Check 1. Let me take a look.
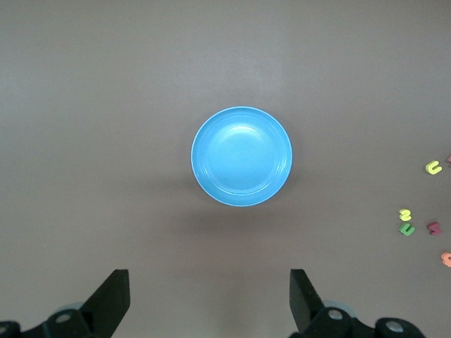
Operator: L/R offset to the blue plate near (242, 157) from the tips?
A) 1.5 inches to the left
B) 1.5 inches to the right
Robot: B
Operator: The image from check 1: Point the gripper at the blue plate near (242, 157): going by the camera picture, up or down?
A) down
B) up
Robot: B
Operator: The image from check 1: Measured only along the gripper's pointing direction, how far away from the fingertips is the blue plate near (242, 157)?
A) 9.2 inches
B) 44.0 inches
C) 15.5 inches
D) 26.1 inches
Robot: C
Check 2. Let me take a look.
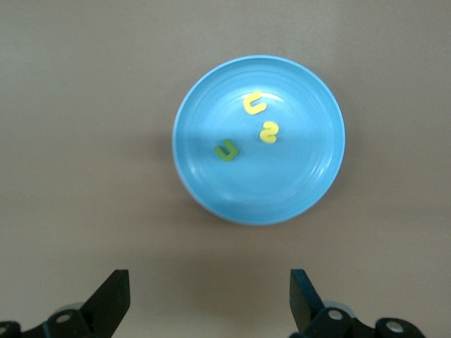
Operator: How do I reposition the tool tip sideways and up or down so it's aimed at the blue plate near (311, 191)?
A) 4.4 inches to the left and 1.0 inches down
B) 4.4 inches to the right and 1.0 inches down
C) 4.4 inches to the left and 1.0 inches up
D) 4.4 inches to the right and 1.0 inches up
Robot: D
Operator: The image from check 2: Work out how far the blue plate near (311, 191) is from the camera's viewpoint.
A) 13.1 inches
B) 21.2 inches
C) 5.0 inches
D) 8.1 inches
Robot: A
